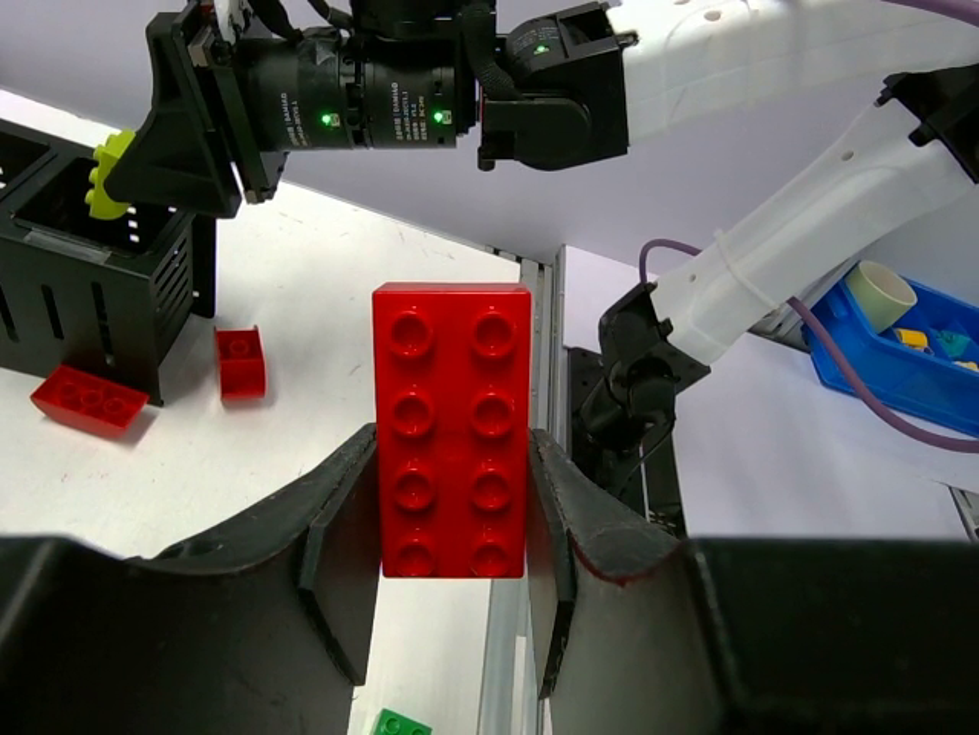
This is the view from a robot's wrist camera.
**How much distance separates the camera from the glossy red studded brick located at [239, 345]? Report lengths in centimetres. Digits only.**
45.4

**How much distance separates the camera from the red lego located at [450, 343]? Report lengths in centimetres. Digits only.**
12.0

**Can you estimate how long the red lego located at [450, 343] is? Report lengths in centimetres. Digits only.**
6.3

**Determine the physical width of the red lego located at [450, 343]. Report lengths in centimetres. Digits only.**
3.1

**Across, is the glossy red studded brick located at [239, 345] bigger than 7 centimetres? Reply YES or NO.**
NO.

